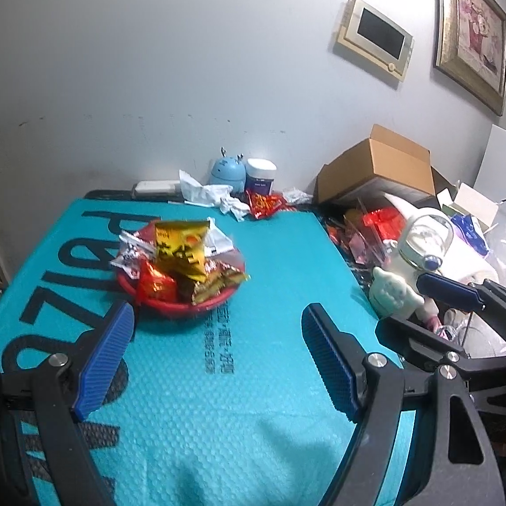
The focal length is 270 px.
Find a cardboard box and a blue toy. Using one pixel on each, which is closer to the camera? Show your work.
Cardboard box: at (387, 162), depth ≈ 48.6 cm
Blue toy: at (229, 170), depth ≈ 61.4 cm
Depths: 48.6 < 61.4
Closer to the camera: cardboard box
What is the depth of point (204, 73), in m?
0.550
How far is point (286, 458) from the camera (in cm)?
20.2
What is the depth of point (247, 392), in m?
0.273
